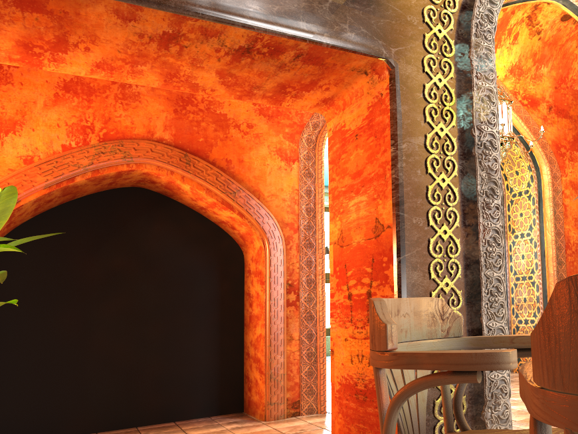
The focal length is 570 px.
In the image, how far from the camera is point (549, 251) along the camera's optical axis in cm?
784

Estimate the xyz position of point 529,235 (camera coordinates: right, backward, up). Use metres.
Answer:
(3.69, -8.26, -0.27)

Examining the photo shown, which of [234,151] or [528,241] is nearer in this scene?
[234,151]

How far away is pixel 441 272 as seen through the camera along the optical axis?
3.51m

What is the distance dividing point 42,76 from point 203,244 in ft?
7.52

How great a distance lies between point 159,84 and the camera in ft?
13.9

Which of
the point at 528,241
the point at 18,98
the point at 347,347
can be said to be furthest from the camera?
the point at 528,241

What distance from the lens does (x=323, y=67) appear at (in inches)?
151

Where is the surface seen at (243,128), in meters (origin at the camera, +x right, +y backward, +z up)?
(-0.48, -6.68, 0.97)

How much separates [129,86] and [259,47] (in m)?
3.12

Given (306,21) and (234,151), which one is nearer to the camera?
(306,21)

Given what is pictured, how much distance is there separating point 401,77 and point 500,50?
497 centimetres

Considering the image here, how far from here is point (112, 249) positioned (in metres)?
6.87

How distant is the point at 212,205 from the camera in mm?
6642

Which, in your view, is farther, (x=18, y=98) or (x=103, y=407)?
(x=103, y=407)

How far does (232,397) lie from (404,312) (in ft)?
17.5

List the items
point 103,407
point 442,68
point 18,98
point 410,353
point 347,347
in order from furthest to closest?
1. point 103,407
2. point 18,98
3. point 347,347
4. point 442,68
5. point 410,353

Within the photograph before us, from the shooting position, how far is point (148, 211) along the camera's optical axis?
7.05m

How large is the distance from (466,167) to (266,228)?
3199 mm

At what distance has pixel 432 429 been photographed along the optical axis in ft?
10.9

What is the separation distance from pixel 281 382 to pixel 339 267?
2521 mm

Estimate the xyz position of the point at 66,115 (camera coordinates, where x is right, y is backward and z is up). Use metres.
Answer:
(-2.02, -6.17, 0.94)

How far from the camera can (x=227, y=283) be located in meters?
7.18
